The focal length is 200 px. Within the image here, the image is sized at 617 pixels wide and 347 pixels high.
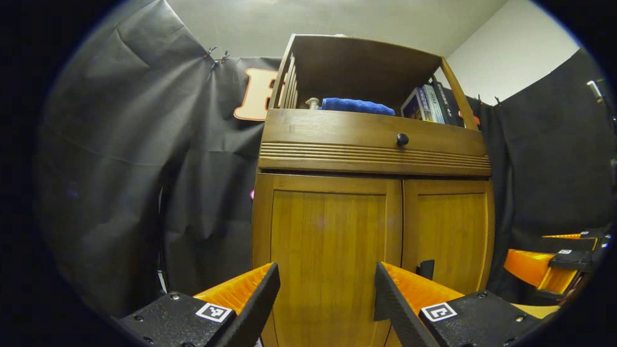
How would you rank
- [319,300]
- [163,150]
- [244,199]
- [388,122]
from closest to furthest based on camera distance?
[319,300], [388,122], [163,150], [244,199]

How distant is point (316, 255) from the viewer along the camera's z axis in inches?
11.73

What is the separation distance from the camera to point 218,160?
667 mm

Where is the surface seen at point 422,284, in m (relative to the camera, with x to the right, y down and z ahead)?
(0.071, 0.082, 0.092)

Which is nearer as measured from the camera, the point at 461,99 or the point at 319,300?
the point at 319,300

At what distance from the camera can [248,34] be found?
1174 millimetres

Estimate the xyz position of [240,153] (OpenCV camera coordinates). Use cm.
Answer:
(-25.3, -8.3, 69.6)

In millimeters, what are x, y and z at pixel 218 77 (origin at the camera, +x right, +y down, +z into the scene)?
(-427, -498, 754)

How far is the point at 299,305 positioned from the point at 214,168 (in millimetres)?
570

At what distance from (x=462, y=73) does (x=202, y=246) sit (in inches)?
84.17

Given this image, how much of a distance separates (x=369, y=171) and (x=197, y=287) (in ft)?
2.345

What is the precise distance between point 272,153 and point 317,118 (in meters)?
0.118

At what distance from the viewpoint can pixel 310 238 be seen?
0.305m

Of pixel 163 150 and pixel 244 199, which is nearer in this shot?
pixel 163 150

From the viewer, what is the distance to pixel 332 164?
335 mm

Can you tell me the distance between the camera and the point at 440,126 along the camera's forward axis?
0.360m

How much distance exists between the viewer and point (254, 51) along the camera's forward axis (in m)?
1.260

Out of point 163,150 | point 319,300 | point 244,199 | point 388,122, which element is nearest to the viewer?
point 319,300

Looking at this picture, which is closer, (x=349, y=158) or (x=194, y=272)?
(x=349, y=158)

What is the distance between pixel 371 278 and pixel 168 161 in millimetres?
635

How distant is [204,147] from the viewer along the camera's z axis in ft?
2.146

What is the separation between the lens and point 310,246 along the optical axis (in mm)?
302

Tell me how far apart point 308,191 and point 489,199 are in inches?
16.34
